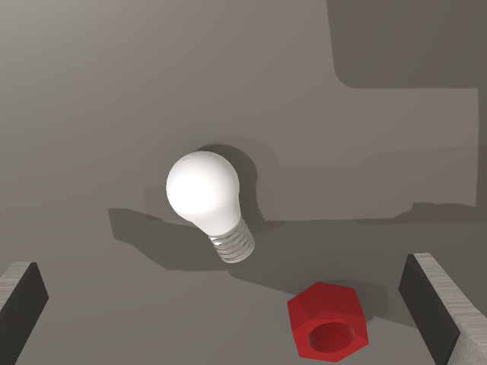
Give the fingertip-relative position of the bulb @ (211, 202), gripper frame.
left: 3 millimetres, up: 15 millimetres, forward: 11 millimetres
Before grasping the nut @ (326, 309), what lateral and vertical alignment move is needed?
right: 33 millimetres, down: 34 millimetres
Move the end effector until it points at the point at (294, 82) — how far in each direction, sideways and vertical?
right: 19 millimetres, up: 40 millimetres
